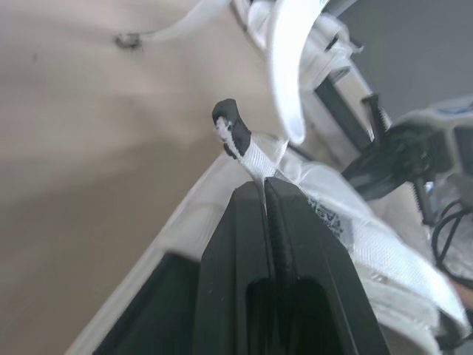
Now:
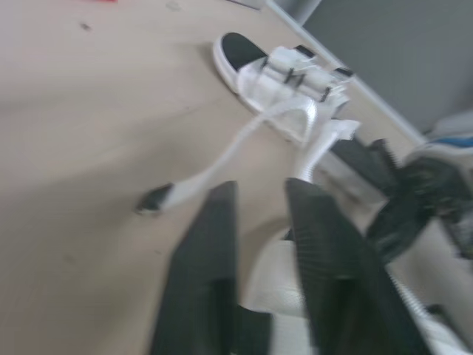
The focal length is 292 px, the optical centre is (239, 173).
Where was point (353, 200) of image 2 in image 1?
[334, 159]
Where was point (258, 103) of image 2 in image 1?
[264, 39]
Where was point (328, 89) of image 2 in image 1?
[335, 39]
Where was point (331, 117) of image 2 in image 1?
[331, 68]
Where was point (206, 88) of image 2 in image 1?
[217, 10]
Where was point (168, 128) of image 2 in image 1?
[170, 17]
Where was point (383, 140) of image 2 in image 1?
[375, 96]
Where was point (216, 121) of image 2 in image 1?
[219, 38]
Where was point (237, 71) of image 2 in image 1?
[251, 3]
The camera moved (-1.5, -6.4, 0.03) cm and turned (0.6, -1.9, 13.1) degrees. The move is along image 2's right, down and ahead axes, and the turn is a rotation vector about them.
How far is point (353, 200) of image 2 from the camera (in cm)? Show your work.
In image 1: (334, 159)
Lens distortion: small
Without the rotation = (334, 159) rotated by (-0.6, 1.9, -13.1) degrees = (339, 139)
Disparity in y = 139 - 200 = -61 px
Pixels from centre = 139 - 173 = -34 px
Depth = (focal length * move down - pixels from centre * move ahead) / disparity = (292 * (-6.4) - (-34) * 0.03) / (-61) = (-1868.8 - (-1.02)) / (-61) = -1867.78 / (-61) = 30.6 cm
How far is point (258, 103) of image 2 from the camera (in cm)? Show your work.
In image 1: (264, 39)
Lens distortion: small
Without the rotation = (264, 39) rotated by (-0.6, 1.9, -13.1) degrees = (243, 39)
Disparity in y = 39 - 103 = -64 px
Pixels from centre = 39 - 173 = -134 px
Depth = (focal length * move down - pixels from centre * move ahead) / disparity = (292 * (-6.4) - (-134) * 0.03) / (-64) = (-1868.8 - (-4.02)) / (-64) = -1864.78 / (-64) = 29.1 cm
